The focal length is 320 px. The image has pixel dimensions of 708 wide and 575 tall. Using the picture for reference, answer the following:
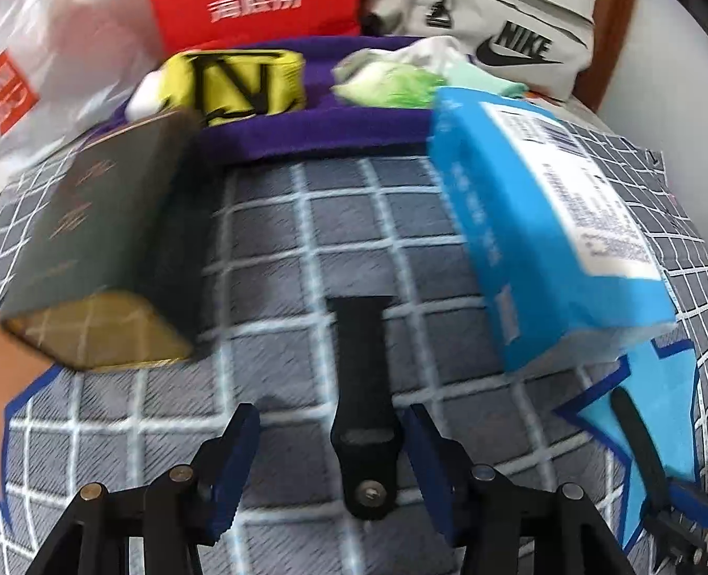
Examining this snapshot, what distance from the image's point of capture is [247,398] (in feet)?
0.382

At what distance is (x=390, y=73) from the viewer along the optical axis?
0.206 m

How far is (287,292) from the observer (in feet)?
0.470

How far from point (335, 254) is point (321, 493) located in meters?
0.107

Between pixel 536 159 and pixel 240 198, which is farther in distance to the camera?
pixel 240 198

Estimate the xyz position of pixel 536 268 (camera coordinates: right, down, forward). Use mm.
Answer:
(63, -8, 98)

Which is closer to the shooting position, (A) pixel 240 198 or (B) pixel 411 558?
(B) pixel 411 558

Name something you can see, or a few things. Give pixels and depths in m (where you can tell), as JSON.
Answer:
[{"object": "checked bedsheet", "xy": [309, 229], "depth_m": 0.164}, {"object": "white plastic bag", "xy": [22, 72]}]

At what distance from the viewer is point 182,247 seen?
11.6cm

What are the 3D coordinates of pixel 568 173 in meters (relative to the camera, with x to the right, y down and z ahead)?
(0.101, -0.057, 0.120)

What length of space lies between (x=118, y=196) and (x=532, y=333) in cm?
15.8

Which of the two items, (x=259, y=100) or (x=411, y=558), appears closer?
(x=411, y=558)

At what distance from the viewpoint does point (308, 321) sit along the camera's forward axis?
0.136 metres

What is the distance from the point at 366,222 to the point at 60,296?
0.143 metres

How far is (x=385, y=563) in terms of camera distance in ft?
0.277

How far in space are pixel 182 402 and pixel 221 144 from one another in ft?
0.469

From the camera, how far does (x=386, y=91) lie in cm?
20.5

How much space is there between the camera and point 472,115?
0.140 meters
